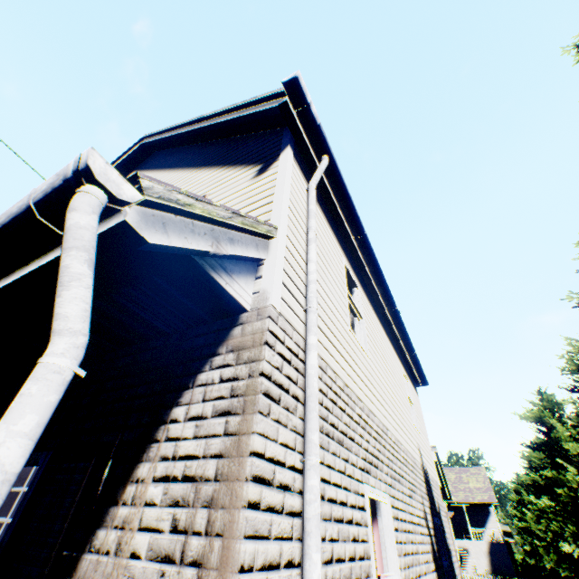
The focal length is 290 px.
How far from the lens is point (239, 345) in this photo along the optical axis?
2.19 metres

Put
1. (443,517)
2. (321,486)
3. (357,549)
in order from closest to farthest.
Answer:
(321,486) → (357,549) → (443,517)

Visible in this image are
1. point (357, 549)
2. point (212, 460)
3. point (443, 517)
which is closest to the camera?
point (212, 460)

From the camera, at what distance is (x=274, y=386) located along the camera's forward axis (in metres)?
2.01

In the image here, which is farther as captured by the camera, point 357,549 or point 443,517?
point 443,517

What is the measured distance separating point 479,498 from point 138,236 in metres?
47.4

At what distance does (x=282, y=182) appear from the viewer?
3.46m

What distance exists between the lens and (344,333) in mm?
4004

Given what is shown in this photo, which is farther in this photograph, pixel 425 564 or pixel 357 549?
pixel 425 564

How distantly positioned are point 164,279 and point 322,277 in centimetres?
217

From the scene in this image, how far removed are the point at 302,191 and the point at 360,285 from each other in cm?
284

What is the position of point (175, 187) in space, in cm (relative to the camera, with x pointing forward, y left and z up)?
(167, 65, 59)

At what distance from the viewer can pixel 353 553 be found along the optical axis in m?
2.40

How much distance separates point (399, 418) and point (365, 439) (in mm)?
2970

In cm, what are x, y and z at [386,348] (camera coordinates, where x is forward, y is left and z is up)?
(710, -238, -145)

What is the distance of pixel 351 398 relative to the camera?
3.49m

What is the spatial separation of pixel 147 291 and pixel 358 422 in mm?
2801

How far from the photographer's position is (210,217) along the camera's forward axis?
1899 millimetres

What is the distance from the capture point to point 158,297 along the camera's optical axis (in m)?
2.28

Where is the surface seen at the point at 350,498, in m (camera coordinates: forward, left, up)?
(2.66, -0.56, -1.91)

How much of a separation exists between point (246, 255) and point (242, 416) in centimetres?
121

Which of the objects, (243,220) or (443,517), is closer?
(243,220)

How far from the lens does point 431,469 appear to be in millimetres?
8312
